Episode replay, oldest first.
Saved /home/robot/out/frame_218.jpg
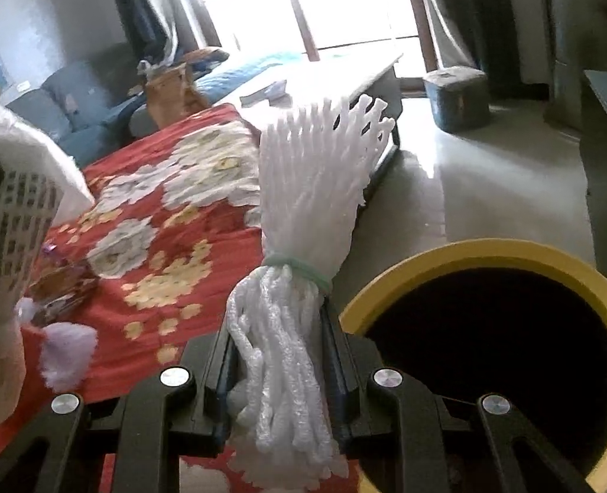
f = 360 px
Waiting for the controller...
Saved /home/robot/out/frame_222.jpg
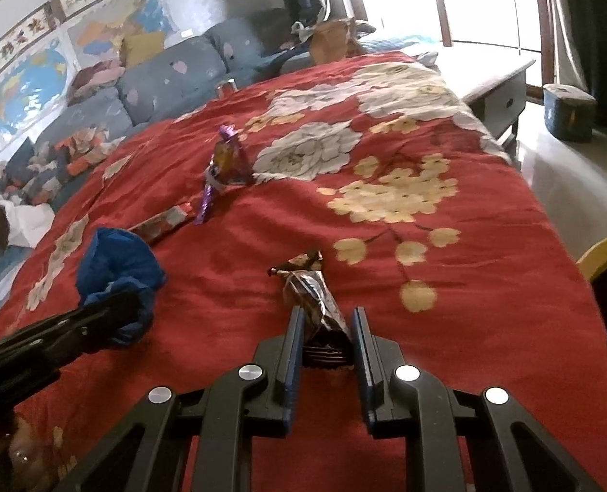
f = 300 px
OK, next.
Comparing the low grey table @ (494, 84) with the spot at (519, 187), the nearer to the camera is the spot at (519, 187).
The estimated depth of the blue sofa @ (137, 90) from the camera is 1.90 m.
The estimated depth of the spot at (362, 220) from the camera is 0.18 m.
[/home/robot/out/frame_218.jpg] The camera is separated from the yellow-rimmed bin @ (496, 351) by 0.34 m.
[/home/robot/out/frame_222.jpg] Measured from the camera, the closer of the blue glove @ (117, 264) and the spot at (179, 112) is the blue glove @ (117, 264).
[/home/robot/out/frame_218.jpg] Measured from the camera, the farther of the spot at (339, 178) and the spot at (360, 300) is the spot at (360, 300).
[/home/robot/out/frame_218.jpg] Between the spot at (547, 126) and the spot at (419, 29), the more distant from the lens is the spot at (419, 29).
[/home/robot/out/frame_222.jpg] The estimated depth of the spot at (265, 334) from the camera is 0.14 m.
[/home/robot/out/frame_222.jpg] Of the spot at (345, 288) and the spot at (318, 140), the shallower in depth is the spot at (345, 288).
